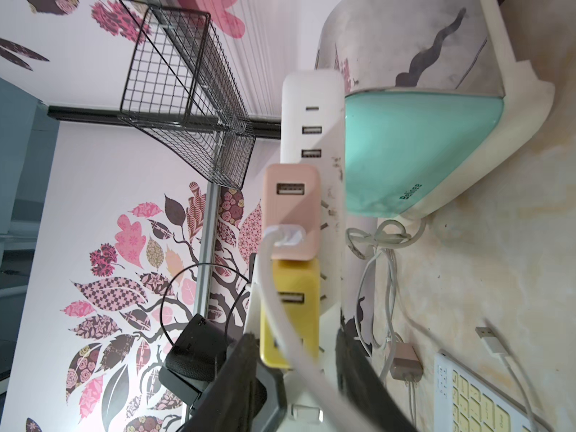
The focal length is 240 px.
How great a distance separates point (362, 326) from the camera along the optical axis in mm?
643

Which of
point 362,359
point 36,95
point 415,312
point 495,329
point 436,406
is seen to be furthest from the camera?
point 36,95

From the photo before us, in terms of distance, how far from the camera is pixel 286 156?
153 millimetres

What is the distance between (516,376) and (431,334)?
13.2cm

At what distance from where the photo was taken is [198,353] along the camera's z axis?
0.856 ft

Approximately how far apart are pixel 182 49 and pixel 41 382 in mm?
847

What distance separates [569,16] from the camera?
18.2 centimetres

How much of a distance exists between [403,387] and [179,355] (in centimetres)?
36.0

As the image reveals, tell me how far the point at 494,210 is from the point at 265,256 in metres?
0.270

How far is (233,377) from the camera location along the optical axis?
0.236 feet

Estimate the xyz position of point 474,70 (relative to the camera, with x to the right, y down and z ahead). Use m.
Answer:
(0.161, -0.117, 0.201)

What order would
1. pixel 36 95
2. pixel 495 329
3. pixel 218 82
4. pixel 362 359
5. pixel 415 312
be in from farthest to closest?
pixel 36 95 → pixel 218 82 → pixel 415 312 → pixel 495 329 → pixel 362 359

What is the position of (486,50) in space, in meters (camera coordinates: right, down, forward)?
(0.177, -0.137, 0.207)

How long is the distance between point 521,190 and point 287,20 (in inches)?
14.40

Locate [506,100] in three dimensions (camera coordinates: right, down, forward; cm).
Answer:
(17.7, -8.7, 19.0)

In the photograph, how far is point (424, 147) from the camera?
0.229 m

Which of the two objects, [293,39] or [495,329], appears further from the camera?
[293,39]

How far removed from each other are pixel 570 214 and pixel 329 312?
192mm

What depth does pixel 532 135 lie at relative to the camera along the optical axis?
0.192 m

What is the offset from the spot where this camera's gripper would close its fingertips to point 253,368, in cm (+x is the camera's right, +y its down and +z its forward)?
(-1.5, 0.5, -0.5)

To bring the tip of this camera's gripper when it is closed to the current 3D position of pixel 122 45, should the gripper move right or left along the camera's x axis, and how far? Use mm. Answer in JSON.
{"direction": "left", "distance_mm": 306}

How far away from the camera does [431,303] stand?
0.343 metres

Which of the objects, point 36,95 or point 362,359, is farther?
point 36,95

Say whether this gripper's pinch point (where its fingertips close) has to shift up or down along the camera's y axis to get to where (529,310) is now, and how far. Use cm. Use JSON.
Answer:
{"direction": "down", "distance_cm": 2.6}

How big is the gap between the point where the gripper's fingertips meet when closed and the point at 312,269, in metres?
0.028

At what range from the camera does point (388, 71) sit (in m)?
0.210
